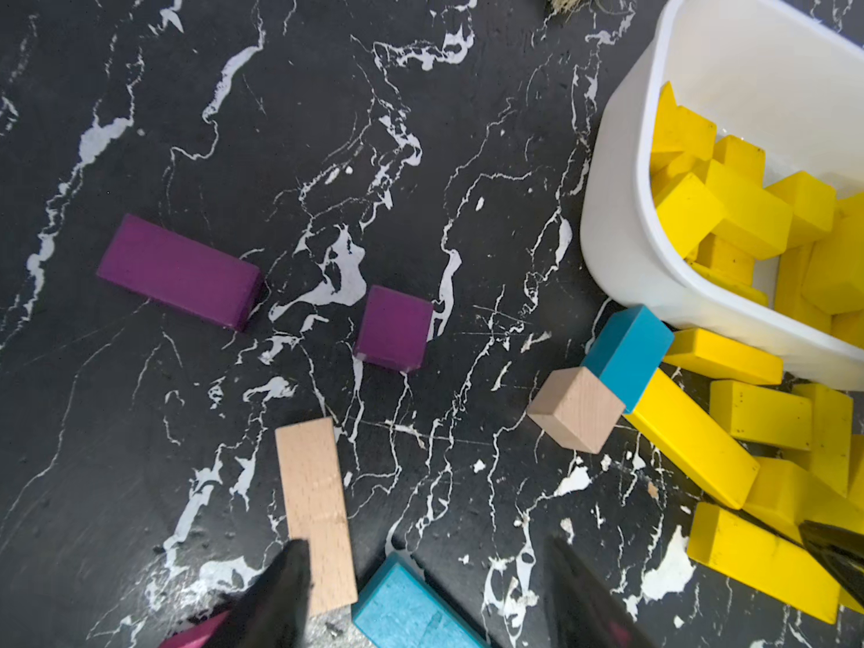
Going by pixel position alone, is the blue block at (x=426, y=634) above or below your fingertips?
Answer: below
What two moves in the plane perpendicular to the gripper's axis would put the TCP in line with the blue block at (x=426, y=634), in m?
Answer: left: 0.001m; down: 0.096m
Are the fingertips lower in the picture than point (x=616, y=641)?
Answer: no
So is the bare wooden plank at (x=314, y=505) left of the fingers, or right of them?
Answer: left
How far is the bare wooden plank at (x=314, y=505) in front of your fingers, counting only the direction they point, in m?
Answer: 0.058m
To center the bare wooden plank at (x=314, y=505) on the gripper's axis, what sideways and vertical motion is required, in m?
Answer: left: 0.049m; down: 0.048m
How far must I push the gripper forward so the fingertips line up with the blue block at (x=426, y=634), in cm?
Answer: 3.5cm
